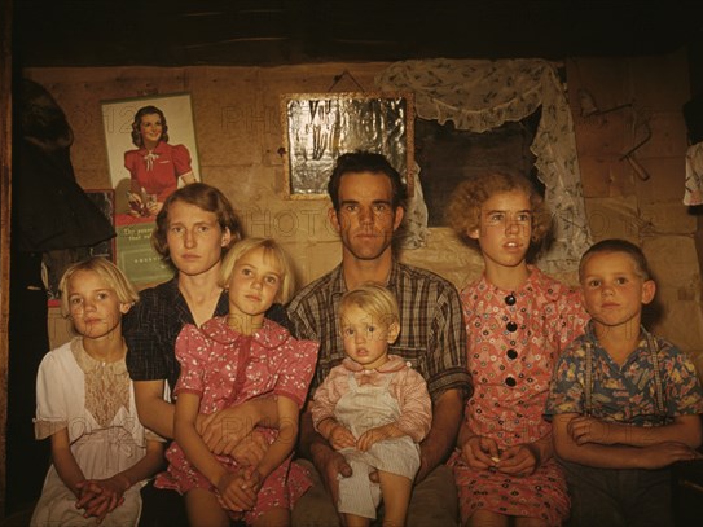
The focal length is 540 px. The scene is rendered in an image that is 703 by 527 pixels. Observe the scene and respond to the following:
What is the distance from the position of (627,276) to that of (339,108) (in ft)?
9.02

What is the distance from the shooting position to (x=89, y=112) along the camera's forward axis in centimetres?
464

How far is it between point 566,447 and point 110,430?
2208mm

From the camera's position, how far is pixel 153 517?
243 centimetres

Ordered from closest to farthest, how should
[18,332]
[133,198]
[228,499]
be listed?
[228,499] < [18,332] < [133,198]

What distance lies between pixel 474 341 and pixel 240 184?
2.56m

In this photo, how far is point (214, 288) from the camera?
9.66 feet

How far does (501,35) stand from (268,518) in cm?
384

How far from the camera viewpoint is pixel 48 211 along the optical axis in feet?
12.4

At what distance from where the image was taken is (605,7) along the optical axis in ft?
13.0

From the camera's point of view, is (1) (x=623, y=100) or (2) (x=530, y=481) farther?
(1) (x=623, y=100)

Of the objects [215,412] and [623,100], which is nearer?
[215,412]

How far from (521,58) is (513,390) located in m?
3.11

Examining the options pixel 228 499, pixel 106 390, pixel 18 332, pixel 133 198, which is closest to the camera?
pixel 228 499

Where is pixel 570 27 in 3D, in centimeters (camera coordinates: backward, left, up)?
(-425, -170, 183)

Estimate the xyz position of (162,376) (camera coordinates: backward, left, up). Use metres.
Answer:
(-2.73, 0.95, -0.57)

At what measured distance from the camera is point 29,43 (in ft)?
13.8

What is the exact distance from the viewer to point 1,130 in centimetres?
304

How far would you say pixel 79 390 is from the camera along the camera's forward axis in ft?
8.83

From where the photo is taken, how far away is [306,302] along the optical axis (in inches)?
125

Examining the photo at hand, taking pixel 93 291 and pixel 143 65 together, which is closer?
pixel 93 291

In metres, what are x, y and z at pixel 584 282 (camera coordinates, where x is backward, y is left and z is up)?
(-2.72, -1.16, -0.10)

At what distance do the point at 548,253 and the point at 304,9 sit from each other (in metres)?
2.68
